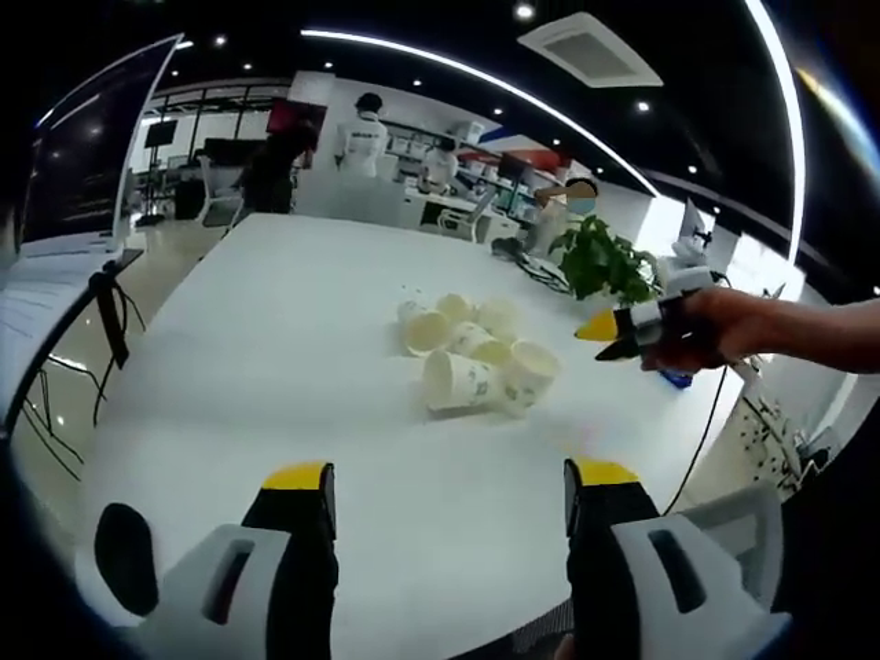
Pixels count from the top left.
To have a horizontal scan of the image reach the white paper cup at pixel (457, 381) only after the potted plant, should it begin at the right or left edge? Answer: right
Does a leftward nudge carry the potted plant away from the centre or toward the centre of the image? Answer: toward the centre
Suppose a radar at the camera lens pinged once. Would the echo off the white paper cup arrive after the echo off the potted plant? Answer: no
